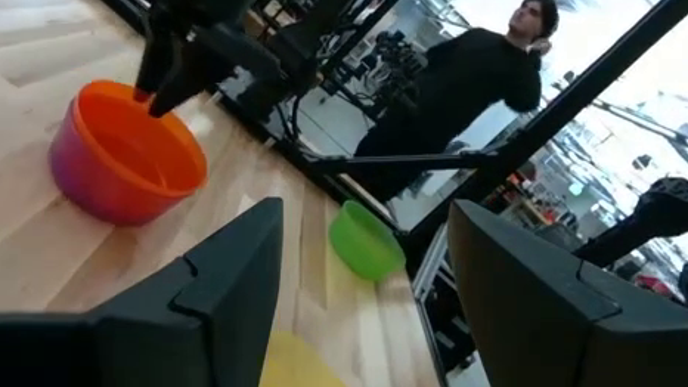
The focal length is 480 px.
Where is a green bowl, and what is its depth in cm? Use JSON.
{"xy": [362, 238], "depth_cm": 64.8}
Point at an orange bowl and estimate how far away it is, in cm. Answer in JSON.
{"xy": [126, 192], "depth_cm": 33.8}
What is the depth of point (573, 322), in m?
0.062
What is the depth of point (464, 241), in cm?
9.7
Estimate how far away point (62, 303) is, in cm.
27.6
